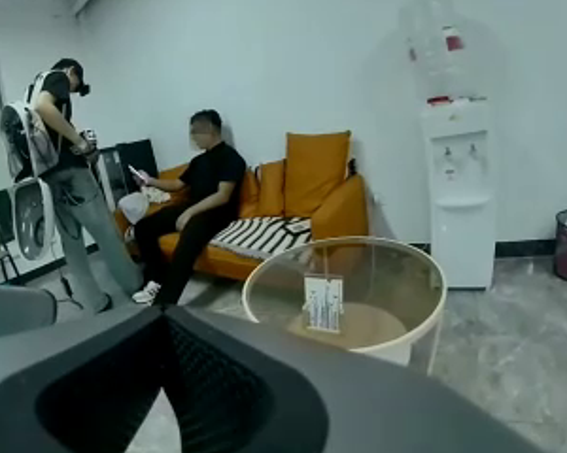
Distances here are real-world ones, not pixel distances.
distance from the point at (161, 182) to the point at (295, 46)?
That's roughly 4.2 ft.
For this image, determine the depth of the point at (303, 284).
Maybe 4.1 ft.
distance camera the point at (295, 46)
The depth is 5.0 ft.
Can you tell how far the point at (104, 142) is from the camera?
Depth: 7.9 ft.
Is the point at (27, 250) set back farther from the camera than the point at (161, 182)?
Nope.
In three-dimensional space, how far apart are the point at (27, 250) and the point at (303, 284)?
About 4.2 ft, straight-line.
